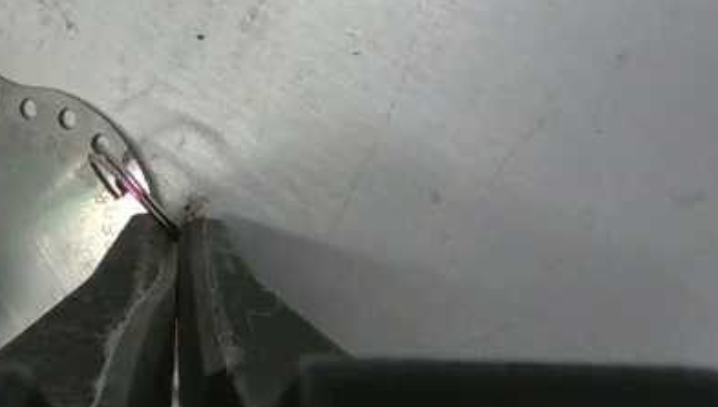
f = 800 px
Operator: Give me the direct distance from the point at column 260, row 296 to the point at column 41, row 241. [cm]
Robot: The distance is about 8.1 centimeters.
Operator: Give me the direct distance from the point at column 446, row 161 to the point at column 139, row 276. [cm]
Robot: The distance is about 5.6 centimeters.
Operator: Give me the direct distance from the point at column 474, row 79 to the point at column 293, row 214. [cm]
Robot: The distance is about 3.9 centimeters.
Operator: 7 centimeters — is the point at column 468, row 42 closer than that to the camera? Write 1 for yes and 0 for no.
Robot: 0
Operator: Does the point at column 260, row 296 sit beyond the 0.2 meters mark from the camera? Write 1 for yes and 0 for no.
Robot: 0
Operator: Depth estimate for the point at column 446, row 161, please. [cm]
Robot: 13.7 centimeters.
